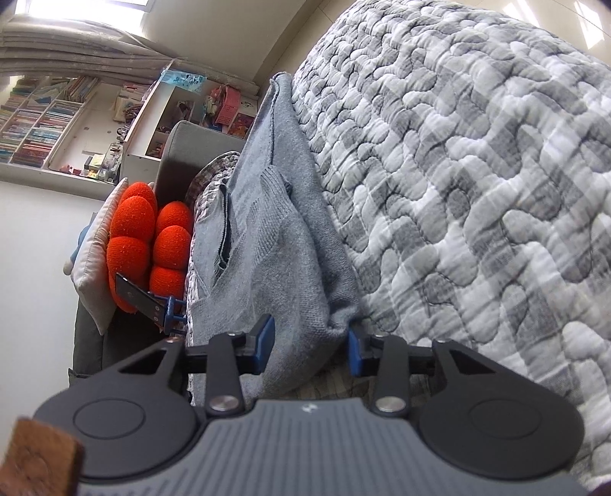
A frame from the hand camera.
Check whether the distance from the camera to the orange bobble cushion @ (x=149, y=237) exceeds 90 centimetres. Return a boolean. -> False
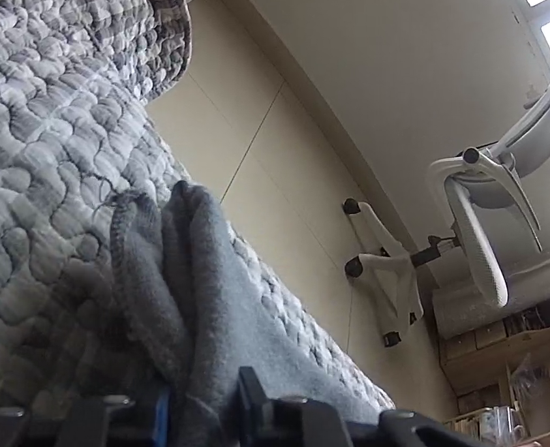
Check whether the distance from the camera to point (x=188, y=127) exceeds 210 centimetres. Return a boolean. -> False
